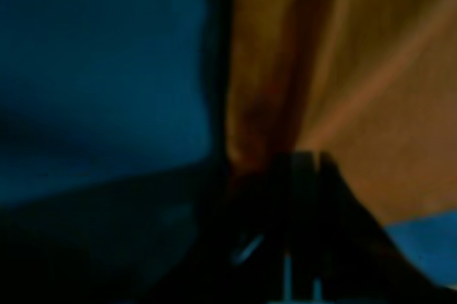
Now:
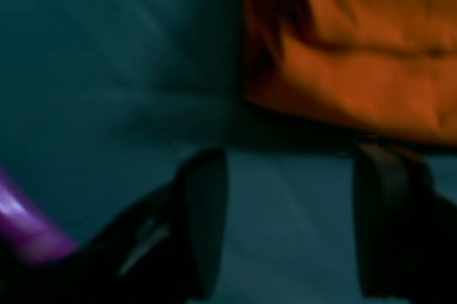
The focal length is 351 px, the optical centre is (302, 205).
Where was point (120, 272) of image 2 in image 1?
on the gripper
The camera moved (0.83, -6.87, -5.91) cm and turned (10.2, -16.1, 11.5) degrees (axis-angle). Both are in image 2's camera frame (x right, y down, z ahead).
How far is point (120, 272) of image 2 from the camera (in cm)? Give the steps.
Match in image 1: it moves with the camera, so can't triangulate
Depth by eye ≈ 6.6 cm
